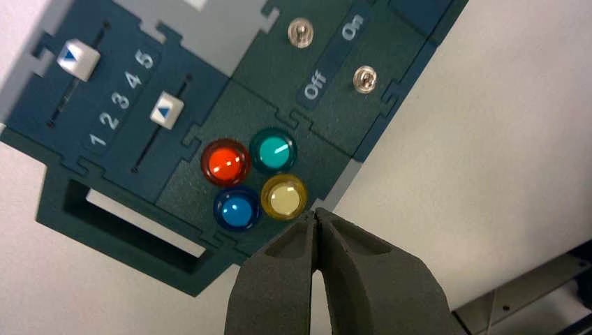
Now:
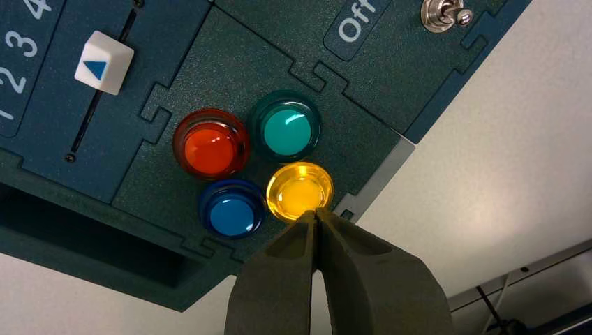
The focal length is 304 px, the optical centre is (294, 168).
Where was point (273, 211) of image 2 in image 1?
[266, 210]
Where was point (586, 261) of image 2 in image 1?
[560, 298]
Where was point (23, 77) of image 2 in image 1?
[117, 119]
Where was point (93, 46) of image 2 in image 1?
[164, 99]
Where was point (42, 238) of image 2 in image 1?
[103, 229]
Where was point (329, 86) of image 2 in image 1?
[300, 124]
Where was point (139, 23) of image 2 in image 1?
[188, 88]
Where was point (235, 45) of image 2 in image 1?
[243, 101]
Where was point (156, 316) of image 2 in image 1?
out of view
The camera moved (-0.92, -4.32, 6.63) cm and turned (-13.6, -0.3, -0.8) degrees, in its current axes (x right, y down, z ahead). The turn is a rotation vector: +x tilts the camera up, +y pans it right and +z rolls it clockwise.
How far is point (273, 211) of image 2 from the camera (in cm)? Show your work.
Match in image 1: (266, 210)
Lens distortion: small
Without the rotation = (266, 210) rotated by (13.6, 0.3, 0.8) degrees = (268, 137)
Shift in y = 137 - 211 = -74 px
Pixels from centre = 137 - 168 = -31 px
Depth = (focal length * move down - pixels from centre * move ahead) / shift = (304 * (-4.32) - (-31) * 6.63) / (-74) = (-1313.28 - (-205.53)) / (-74) = -1107.75 / (-74) = 15.0 cm
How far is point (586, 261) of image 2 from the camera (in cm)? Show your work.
Match in image 1: (560, 298)
Lens distortion: small
Without the rotation = (560, 298) rotated by (13.6, 0.3, 0.8) degrees = (543, 223)
Shift in x = 543 - 586 = -43 px
Pixels from centre = 543 - 294 = 249 px
Depth = (focal length * move right - pixels from centre * move ahead) / shift = (304 * (-0.92) - 249 * 6.63) / (-43) = (-279.68 - 1650.87) / (-43) = -1930.55 / (-43) = 44.9 cm
